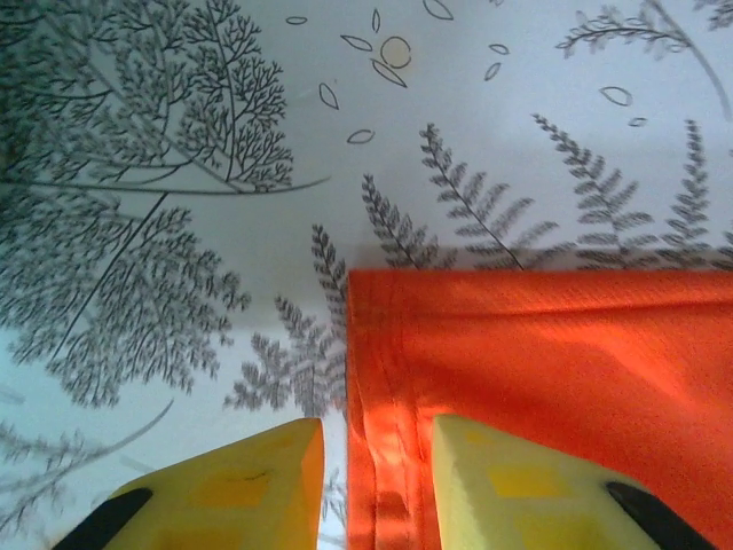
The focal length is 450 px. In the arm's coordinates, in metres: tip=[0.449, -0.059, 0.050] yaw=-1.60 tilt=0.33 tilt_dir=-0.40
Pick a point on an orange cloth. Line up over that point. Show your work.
Orange cloth: pixel (604, 367)
Spot straight below the gripper: (366, 392)
Error right in the image ≈ 0.066 m
Error up in the image ≈ 0.004 m
Image right, in the arm's axes = (cos(yaw), sin(yaw)) = (cos(-1.60), sin(-1.60)) = (-0.029, -1.000)
Image up, in the arm's axes = (-sin(yaw), cos(yaw)) = (1.000, -0.029)
Move = error right × image right + error up × image up = 0.066 × (-0.029, -1.000) + 0.004 × (1.000, -0.029) = (0.002, -0.066) m
Target = tip + move = (0.449, -0.059) + (0.002, -0.066) = (0.451, -0.125) m
Distance to move = √(0.002² + (-0.066)²) = 0.066 m
Lined up already (within 0.02 m)? 0.066 ≥ 0.02, so no
